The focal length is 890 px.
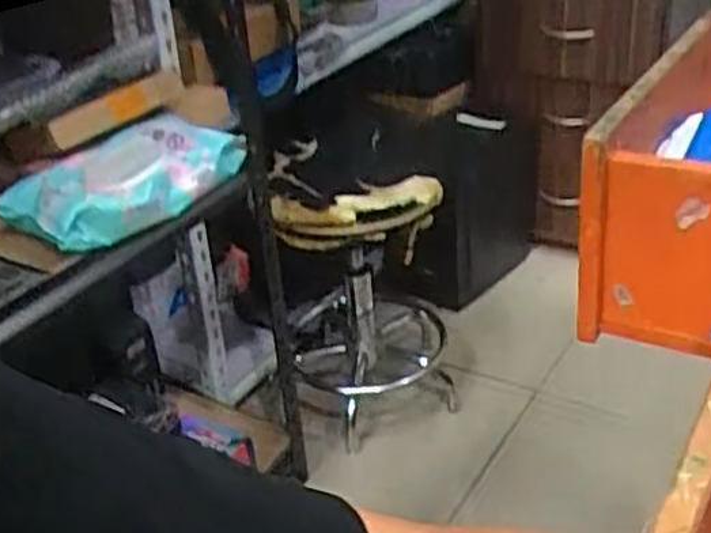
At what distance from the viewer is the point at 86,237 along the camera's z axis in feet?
3.14

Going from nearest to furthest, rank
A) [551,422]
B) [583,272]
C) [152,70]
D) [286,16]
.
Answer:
[583,272] < [152,70] < [286,16] < [551,422]

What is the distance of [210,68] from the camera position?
129.4 cm

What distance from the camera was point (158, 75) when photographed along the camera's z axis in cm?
121.0

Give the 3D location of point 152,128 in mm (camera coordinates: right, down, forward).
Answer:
(-250, -170, 1095)

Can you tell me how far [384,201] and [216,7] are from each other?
39.2 centimetres

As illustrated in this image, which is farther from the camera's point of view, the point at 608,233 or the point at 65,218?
the point at 65,218

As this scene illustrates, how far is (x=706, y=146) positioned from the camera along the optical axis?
34.31 inches

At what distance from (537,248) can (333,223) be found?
36.14 inches

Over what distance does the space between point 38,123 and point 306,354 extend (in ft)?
2.46

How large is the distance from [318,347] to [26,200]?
0.83 metres

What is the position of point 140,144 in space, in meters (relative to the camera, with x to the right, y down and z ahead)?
(-0.259, -0.146, 1.068)

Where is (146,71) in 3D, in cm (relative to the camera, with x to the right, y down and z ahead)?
(-28.8, -26.8, 121.9)

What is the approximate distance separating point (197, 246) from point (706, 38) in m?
0.80

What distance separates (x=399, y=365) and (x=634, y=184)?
983 millimetres

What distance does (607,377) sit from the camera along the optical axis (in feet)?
5.22

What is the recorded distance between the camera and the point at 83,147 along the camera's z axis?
108.9 cm

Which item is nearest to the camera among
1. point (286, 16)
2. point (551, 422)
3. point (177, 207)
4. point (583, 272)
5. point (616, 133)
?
point (616, 133)

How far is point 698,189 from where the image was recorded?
0.72 m

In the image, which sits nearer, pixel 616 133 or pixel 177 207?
pixel 616 133

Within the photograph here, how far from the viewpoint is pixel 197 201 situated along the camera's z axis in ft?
3.46

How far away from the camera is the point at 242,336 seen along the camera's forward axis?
68.46 inches
